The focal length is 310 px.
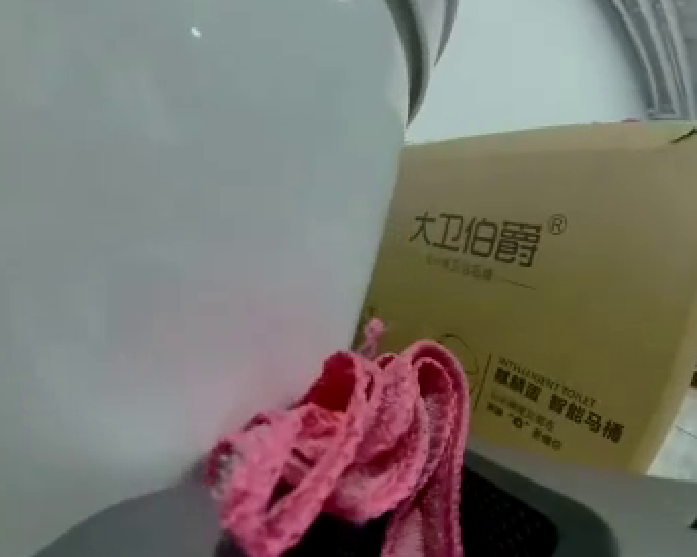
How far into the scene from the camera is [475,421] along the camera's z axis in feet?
1.65

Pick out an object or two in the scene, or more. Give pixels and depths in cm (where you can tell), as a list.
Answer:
- box (567,292): 38.8 cm
- bunched cloth (353,443)

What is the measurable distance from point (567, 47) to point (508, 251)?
164.9cm

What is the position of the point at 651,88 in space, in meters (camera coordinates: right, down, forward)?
(2.670, -1.807, 1.721)

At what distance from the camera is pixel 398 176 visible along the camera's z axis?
2.645 feet

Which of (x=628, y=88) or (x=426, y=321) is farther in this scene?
(x=628, y=88)

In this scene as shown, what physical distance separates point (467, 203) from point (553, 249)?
0.692ft

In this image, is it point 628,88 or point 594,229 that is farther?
point 628,88

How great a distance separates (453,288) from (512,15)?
1307mm

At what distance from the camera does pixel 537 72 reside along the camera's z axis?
1.10m

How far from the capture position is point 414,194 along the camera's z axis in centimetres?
73.2

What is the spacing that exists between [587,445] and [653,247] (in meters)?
0.30

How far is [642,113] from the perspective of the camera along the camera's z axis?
187.4cm

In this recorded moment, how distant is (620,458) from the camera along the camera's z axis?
0.28 meters

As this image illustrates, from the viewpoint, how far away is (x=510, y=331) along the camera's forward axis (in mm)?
467

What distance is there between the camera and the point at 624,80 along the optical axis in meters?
1.58

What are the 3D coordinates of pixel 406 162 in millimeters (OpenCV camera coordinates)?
(149, -314, 785)

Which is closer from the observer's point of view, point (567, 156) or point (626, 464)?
point (626, 464)
